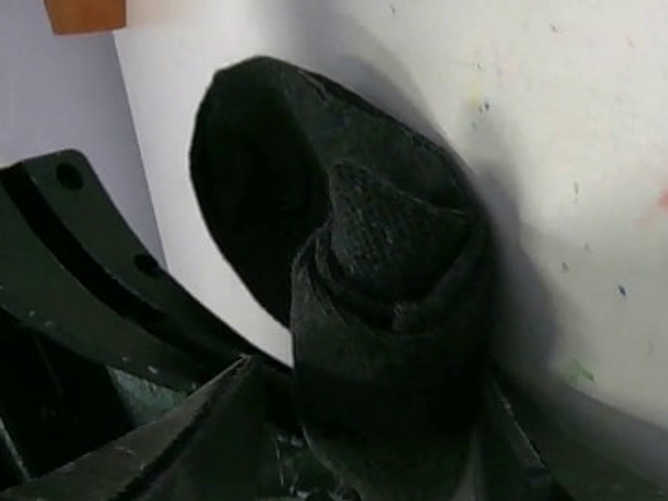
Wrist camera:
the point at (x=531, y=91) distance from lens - 4.4 in
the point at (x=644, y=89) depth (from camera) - 3.5 in
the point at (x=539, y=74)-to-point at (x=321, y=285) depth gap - 1.1 in
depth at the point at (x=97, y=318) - 6.9 in
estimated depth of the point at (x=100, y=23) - 20.4 in
